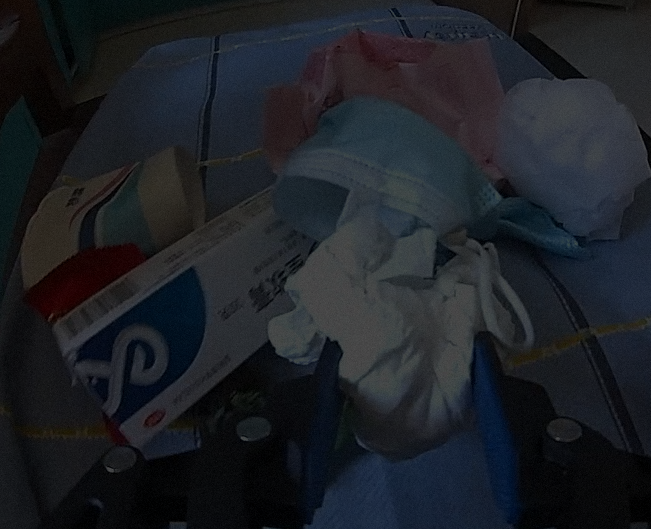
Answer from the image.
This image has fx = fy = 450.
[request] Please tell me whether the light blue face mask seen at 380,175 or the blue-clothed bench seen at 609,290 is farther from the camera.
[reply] The blue-clothed bench.
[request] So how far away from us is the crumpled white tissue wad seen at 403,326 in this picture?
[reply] Around 10.3 centimeters.
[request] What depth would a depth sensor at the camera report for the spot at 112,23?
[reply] Close to 134.8 centimeters.
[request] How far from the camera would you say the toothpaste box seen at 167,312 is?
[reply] Somewhere near 15.0 centimeters.
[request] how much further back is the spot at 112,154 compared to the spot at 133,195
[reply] Looks like 8.8 centimeters.
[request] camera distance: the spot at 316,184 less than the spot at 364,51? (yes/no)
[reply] Yes.
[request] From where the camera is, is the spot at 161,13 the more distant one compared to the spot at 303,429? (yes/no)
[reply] Yes.
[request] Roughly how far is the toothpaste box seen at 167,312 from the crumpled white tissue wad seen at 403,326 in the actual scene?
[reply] 8.6 centimeters
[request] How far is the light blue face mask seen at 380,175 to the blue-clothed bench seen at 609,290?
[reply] Roughly 13.0 centimeters.
